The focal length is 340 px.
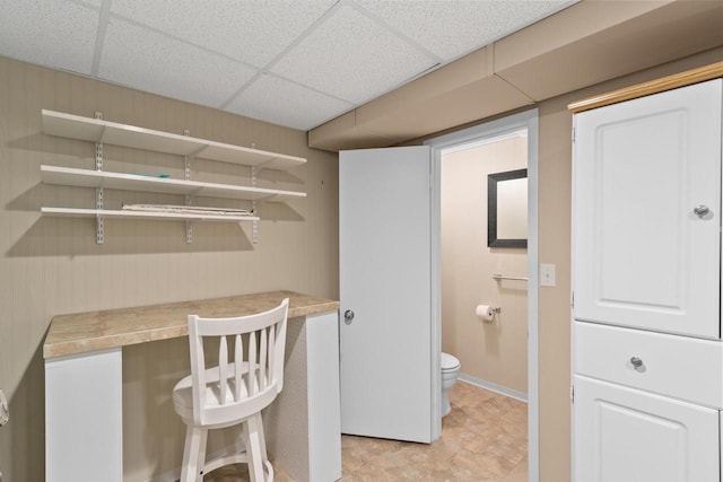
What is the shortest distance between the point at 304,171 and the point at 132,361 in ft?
5.54

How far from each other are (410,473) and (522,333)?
5.17 ft

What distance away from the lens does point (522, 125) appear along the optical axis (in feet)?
6.55

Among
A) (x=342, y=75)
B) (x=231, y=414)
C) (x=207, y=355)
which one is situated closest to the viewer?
(x=231, y=414)

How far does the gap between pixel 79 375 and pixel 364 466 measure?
5.42ft

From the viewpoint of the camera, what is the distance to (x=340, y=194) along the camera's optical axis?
101 inches

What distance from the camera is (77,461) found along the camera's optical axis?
1.23 meters

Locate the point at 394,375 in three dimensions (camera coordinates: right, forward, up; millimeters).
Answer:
(238, 2441, -960)

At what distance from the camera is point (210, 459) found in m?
2.17

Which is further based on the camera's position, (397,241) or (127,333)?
(397,241)

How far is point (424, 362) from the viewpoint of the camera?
237 centimetres

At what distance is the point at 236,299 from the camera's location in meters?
2.21

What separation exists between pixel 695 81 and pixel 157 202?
8.16 ft

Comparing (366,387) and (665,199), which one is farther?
(366,387)

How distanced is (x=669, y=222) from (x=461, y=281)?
2.35 metres

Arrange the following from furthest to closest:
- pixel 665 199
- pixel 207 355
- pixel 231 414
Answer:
pixel 207 355, pixel 231 414, pixel 665 199

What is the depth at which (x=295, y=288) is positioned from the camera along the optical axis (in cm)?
266

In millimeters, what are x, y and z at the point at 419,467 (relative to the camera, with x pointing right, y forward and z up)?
(359, 2107, -1400)

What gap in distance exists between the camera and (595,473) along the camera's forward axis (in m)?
1.32

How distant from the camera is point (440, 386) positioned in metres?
2.45

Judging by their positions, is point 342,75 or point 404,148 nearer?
point 342,75

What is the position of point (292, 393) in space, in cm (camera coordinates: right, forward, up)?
(-42, 205, -92)

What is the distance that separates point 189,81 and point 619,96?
79.0 inches
